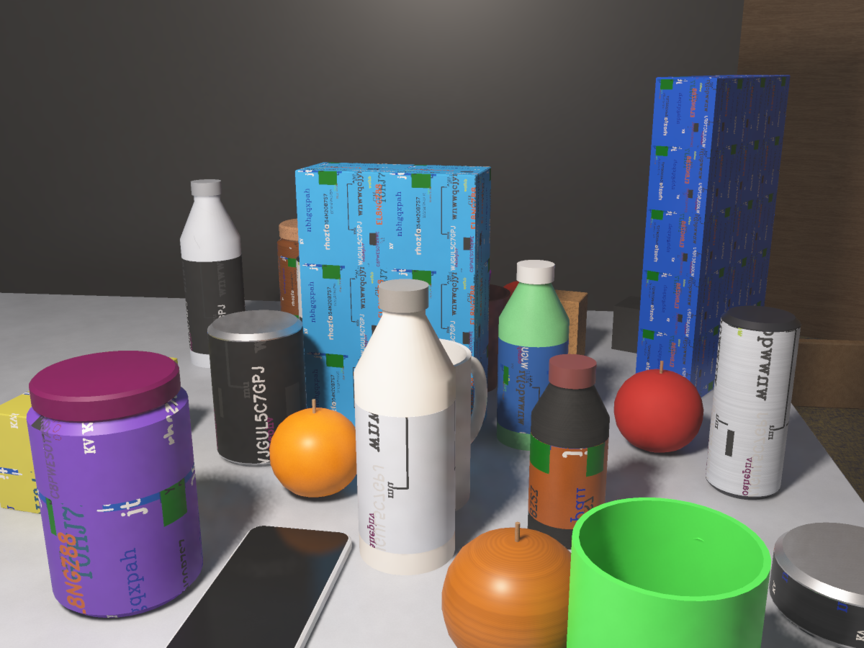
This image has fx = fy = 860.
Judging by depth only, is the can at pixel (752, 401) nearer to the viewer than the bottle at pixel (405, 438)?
No
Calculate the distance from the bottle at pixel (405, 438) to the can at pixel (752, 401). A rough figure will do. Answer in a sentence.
From the bottle at pixel (405, 438) to the can at pixel (752, 401) it is 0.26m.
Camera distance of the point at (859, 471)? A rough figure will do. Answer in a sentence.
The point at (859, 471) has a depth from the camera of 2.15m.
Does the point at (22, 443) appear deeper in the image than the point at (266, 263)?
No
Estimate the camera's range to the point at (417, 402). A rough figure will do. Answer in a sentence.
Relative to the camera, the point at (417, 402) sits at a depth of 0.50m.
